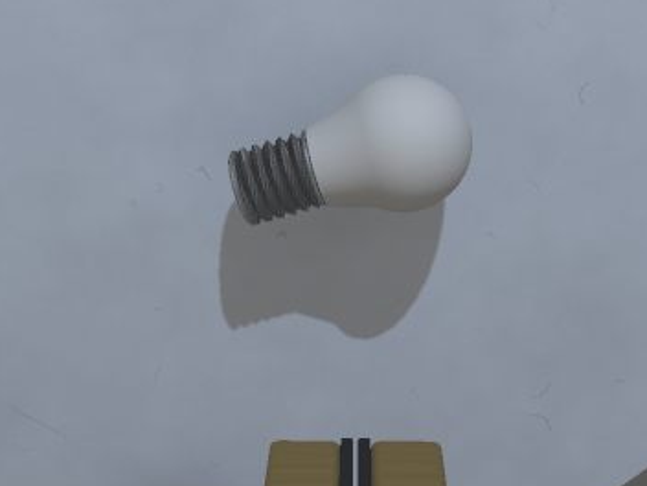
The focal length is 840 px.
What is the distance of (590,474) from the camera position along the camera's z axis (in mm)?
346

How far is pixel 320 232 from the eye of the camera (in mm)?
300

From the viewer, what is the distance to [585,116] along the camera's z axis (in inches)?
11.00

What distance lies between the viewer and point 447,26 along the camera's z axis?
0.875 ft

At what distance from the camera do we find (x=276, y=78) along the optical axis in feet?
0.90

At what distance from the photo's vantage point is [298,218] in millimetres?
298

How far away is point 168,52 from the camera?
0.893 feet

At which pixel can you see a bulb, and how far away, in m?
(361, 155), 0.246 m

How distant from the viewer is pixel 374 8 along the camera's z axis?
0.26 meters
